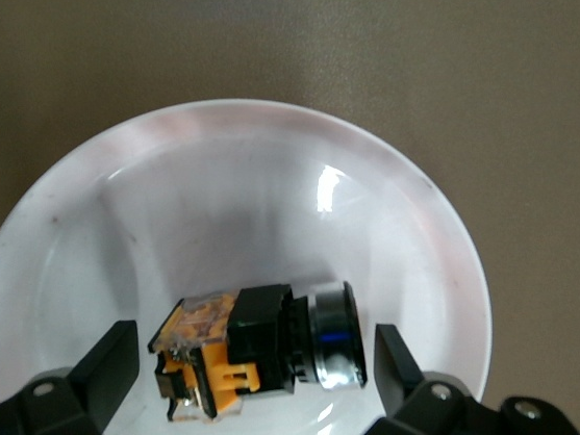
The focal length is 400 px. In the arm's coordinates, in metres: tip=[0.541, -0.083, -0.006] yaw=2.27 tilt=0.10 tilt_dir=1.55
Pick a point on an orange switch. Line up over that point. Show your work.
Orange switch: at (253, 347)
Spot straight below the gripper: (260, 333)
Offset right in the image ≈ -0.002 m
Offset up in the image ≈ 0.018 m (measured parallel to the ground, though from here the point appears below the landing spot)
Image right, in the arm's axes = (cos(yaw), sin(yaw)) = (cos(2.27), sin(2.27)) = (-0.644, 0.765)
Image up, in the arm's axes = (-sin(yaw), cos(yaw)) = (-0.765, -0.644)
Move = offset right × image right + offset up × image up = -0.002 × (-0.644, 0.765) + 0.018 × (-0.765, -0.644) = (-0.012, -0.013) m
Target = tip + move = (0.541, -0.083) + (-0.012, -0.013) = (0.529, -0.096) m
Distance to move = √((-0.012)² + (-0.013)²) = 0.018 m
Lined up before moving (within 0.02 m)? 0.018 < 0.02, so yes
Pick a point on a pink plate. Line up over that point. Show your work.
Pink plate: at (212, 144)
Spot straight below the gripper: (260, 333)
Offset right in the image ≈ -0.015 m
Offset up in the image ≈ 0.078 m
Image right, in the arm's axes = (cos(yaw), sin(yaw)) = (cos(2.27), sin(2.27)) = (-0.644, 0.765)
Image up, in the arm's axes = (-sin(yaw), cos(yaw)) = (-0.765, -0.644)
Move = offset right × image right + offset up × image up = -0.015 × (-0.644, 0.765) + 0.078 × (-0.765, -0.644) = (-0.050, -0.062) m
Target = tip + move = (0.541, -0.083) + (-0.050, -0.062) = (0.491, -0.145) m
Distance to move = √((-0.050)² + (-0.062)²) = 0.080 m
Lined up before moving (within 0.02 m)? 0.080 ≥ 0.02, so no
